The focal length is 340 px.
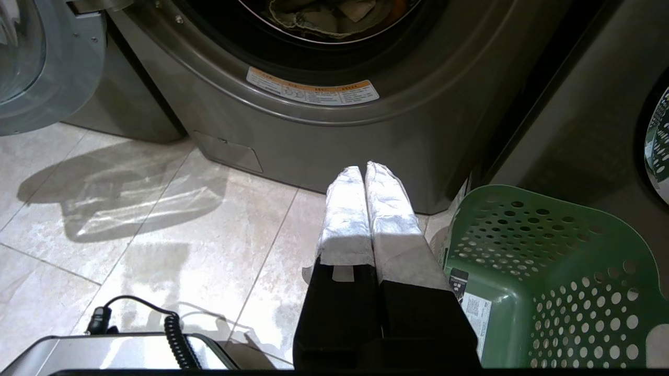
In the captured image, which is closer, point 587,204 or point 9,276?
point 587,204

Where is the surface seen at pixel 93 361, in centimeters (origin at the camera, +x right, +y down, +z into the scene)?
(-34.2, 24.4, 46.6)

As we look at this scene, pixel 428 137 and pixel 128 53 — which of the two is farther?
pixel 128 53

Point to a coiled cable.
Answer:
[173, 329]

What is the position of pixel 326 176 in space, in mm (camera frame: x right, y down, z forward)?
(-23, -26, 767)

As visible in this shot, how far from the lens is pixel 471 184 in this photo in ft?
2.344

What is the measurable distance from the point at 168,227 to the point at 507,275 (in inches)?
31.45

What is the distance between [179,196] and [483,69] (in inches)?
30.10

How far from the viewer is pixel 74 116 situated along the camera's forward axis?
36.52 inches

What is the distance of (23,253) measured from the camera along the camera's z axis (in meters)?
0.808

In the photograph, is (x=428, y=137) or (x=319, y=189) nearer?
(x=428, y=137)

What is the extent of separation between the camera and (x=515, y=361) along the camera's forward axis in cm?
66.1

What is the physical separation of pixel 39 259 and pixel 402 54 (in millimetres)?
943

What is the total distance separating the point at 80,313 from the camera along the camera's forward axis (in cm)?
73.9

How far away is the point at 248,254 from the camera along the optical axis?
31.29 inches

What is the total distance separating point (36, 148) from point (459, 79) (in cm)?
114.4

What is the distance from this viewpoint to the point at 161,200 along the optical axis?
86.7 cm

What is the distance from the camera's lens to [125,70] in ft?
2.292
